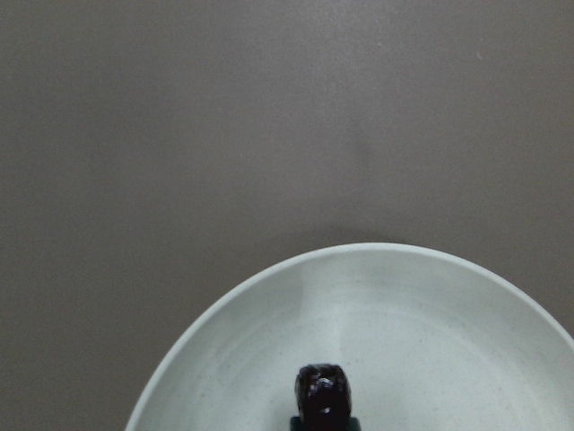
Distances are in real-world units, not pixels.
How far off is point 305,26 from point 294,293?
0.436 ft

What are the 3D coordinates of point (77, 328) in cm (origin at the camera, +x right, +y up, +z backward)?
(-9.0, -4.9, -17.7)

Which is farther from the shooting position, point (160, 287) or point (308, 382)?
point (160, 287)

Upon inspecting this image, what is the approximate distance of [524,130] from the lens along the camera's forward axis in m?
0.210

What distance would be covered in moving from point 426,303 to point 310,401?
0.073 meters

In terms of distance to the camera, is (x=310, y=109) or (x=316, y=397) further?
(x=310, y=109)

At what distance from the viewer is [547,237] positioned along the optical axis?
20.1 cm

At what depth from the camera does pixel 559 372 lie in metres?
0.170

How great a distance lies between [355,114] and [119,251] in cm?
12.8

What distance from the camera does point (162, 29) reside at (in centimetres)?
20.3

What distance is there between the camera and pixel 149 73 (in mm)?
198

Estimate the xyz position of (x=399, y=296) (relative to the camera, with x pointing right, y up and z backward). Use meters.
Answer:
(0.048, -0.036, -0.180)

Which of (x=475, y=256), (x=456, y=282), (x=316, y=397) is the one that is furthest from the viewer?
(x=475, y=256)

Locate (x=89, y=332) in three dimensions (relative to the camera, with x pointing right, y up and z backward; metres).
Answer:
(-0.085, -0.051, -0.177)

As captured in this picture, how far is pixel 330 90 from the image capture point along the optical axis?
0.205 m

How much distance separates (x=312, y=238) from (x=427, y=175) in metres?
0.065

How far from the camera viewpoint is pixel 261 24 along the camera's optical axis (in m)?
0.207

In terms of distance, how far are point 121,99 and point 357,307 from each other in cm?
14.5

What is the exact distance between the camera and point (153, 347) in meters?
0.178

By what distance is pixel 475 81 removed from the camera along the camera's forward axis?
212mm

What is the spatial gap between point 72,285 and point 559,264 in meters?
0.225

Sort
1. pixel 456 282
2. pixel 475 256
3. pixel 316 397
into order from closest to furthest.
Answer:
pixel 316 397
pixel 456 282
pixel 475 256
